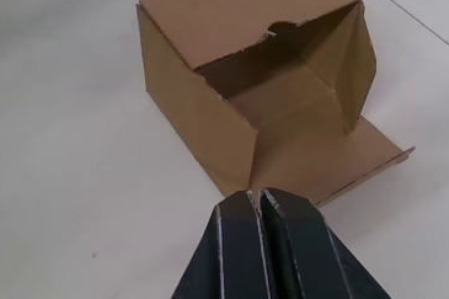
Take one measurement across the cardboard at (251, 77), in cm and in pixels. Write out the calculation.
Physical size ≈ 11.8 cm
Edge pixels: (165, 115), (366, 27)
Size in the image = √((366 - 165)² + (115 - 27)²) = 219 px
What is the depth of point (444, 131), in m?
0.29
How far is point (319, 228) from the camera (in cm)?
7.5
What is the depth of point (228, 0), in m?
0.25
